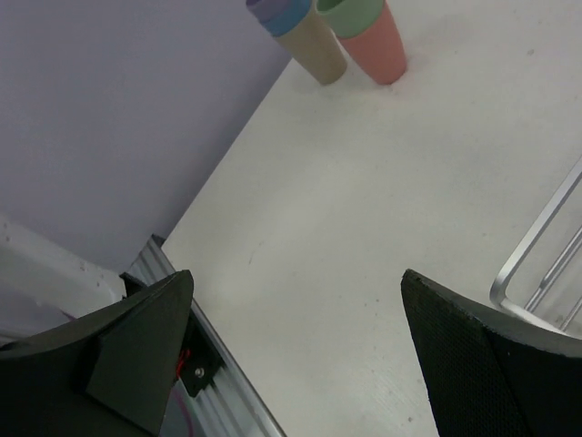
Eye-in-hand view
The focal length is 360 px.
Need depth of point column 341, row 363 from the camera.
Estimated at 40.6 centimeters.
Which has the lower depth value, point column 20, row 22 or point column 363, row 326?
I'd say point column 363, row 326.
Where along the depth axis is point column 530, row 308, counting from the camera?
31.5 centimeters or so.
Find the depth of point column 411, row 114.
Maybe 49.5 centimeters.
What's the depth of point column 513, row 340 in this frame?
I'd say 7.4 centimeters.
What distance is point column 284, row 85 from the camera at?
Looks like 73.3 centimeters.
